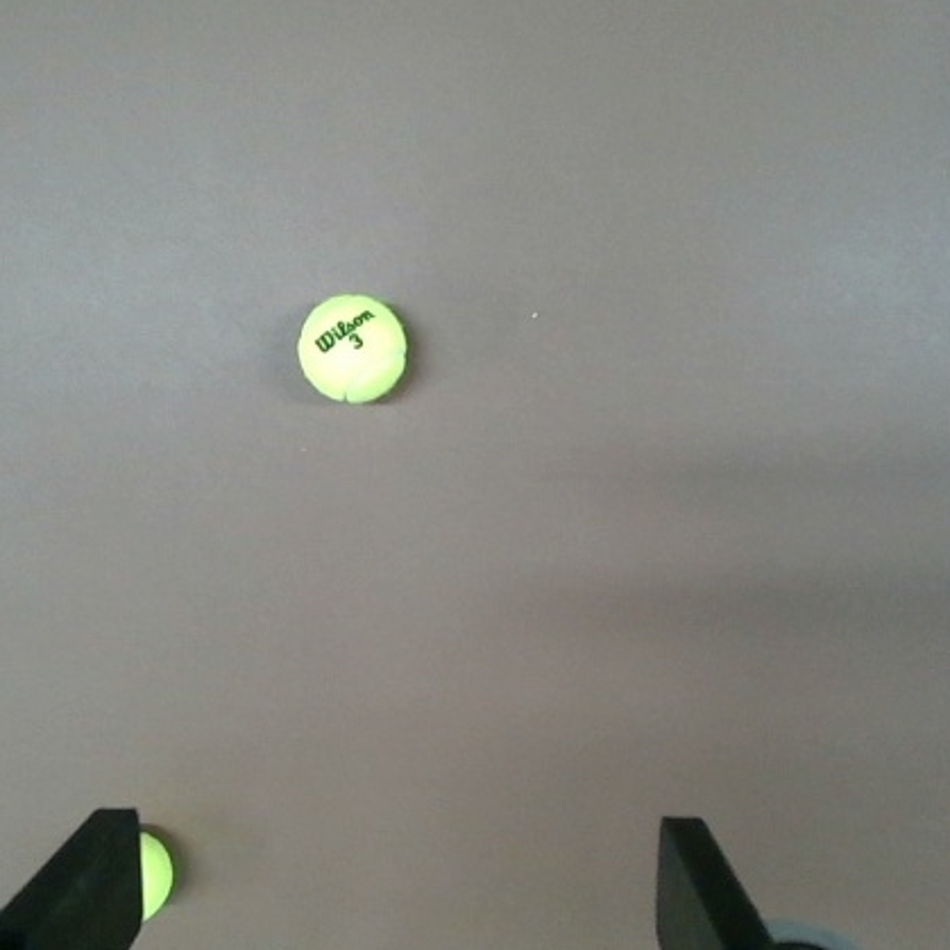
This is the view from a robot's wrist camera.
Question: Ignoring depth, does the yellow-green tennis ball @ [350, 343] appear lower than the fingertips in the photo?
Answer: no

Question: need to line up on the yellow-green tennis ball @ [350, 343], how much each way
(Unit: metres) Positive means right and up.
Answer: (-0.055, 0.145)

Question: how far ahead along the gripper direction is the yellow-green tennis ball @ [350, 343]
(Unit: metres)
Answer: 0.391

